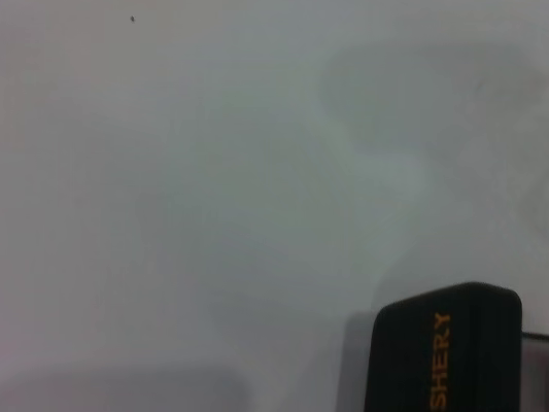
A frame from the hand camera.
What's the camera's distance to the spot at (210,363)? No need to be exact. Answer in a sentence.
From where the picture was taken, the spot at (210,363) is about 26 centimetres away.
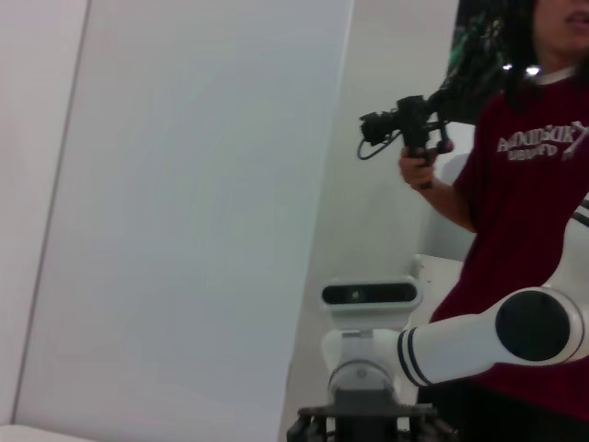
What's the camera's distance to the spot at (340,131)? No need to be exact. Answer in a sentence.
From where the picture was taken, the spot at (340,131) is about 193 centimetres away.
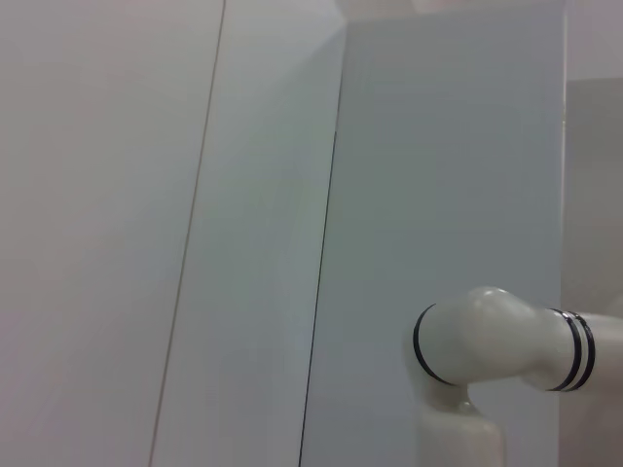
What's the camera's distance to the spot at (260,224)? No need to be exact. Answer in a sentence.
From where the picture was taken, the spot at (260,224) is about 87 centimetres away.
